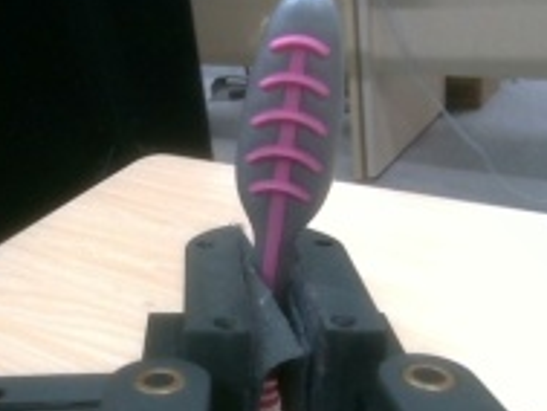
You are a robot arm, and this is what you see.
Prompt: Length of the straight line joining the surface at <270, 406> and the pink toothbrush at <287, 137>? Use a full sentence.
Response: The Euclidean distance from the surface at <270, 406> to the pink toothbrush at <287, 137> measures 1.6 in.

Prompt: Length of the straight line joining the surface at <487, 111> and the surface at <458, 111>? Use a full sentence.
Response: The Euclidean distance from the surface at <487, 111> to the surface at <458, 111> measures 3.6 in.

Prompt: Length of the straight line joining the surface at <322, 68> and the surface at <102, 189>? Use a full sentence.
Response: The Euclidean distance from the surface at <322, 68> to the surface at <102, 189> measures 21.0 in.

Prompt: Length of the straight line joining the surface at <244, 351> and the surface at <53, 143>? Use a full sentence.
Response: The Euclidean distance from the surface at <244, 351> to the surface at <53, 143> measures 57.3 in.

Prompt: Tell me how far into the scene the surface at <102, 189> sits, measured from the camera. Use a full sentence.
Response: From the lens, the surface at <102, 189> is about 23.5 in away.

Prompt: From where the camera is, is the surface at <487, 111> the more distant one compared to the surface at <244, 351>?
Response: yes

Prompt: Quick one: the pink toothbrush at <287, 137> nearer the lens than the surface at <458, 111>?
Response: yes

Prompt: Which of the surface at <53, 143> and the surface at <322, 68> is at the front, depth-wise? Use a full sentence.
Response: Of the surface at <53, 143> and the surface at <322, 68>, the shallower in depth is the surface at <322, 68>.

